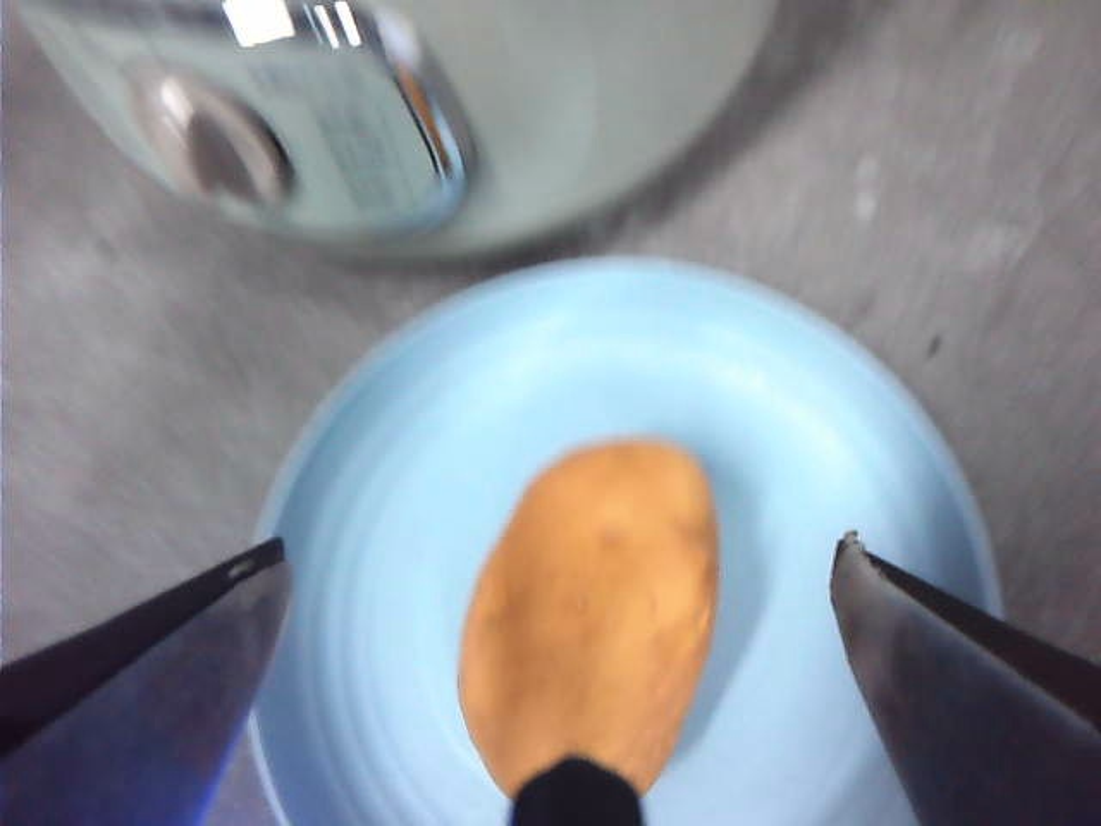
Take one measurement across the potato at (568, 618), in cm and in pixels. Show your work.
Actual size ≈ 5.8 cm
Opposite edges: (467, 618), (713, 618)
Size in pixels = 713 − 467 = 246 px
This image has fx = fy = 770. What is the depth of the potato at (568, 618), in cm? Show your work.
Distance = focal length × actual size / size in pixels = 770 × 5.8 / 246 = 18.2 cm
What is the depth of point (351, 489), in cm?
24.2
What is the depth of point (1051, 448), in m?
0.23
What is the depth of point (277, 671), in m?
0.22
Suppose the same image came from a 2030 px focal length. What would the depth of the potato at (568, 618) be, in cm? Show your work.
Distance = focal length × actual size / size in pixels = 2030 × 5.8 / 246 = 47.9 cm
